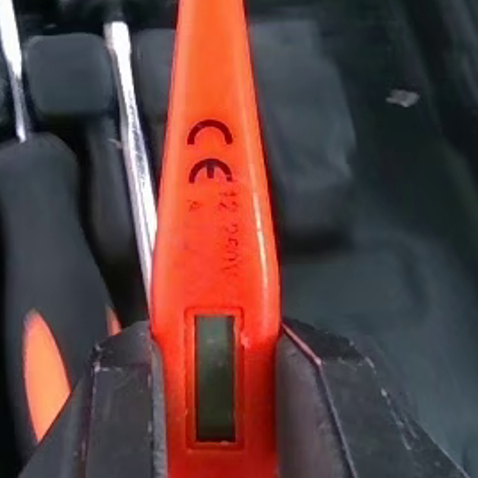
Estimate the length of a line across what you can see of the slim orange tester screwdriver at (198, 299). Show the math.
True span ~ 1.6 cm
Endpoints: (150, 299), (280, 299)
Span in the image = 280 - 150 = 130 px
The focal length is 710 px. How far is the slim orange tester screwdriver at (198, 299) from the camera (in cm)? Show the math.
Depth = focal length * true span / span in the image = 710 * 1.6 / 130 = 8.7 cm
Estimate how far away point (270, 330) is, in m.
0.089
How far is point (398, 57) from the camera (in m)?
0.163
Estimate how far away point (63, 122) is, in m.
0.140
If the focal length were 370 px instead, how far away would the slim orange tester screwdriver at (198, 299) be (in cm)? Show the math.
Depth = focal length * true span / span in the image = 370 * 1.6 / 130 = 4.6 cm
